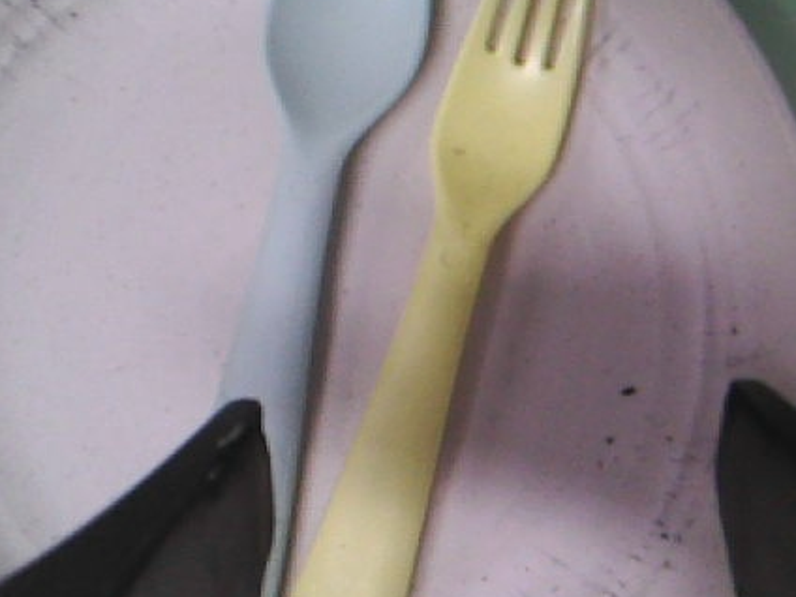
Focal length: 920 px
From the spoon at (348,32), the spot where the plate at (89,122) is lies, in the camera's frame, 54 mm left, 17 mm down and 10 mm forward.
The fork at (502,122) is the target; the vertical direction the spoon at (348,32) needs to travel in the image is down.
The horizontal direction the fork at (502,122) must move in the image to reach the spoon at (348,32) is left.
